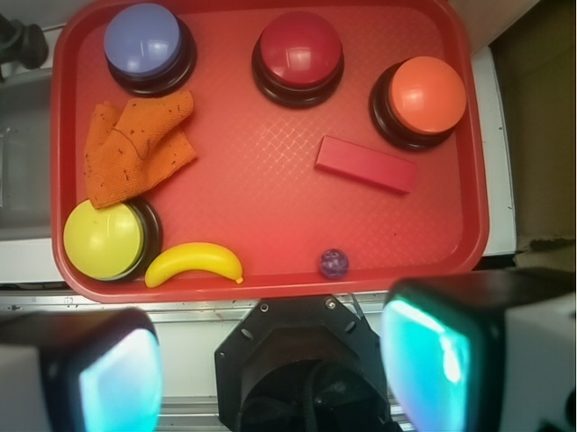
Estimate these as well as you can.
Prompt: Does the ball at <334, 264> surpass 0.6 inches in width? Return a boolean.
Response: True

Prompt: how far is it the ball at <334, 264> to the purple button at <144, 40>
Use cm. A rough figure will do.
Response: It comes to 26 centimeters.

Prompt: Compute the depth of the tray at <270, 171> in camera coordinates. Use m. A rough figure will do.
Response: 0.29 meters, roughly.

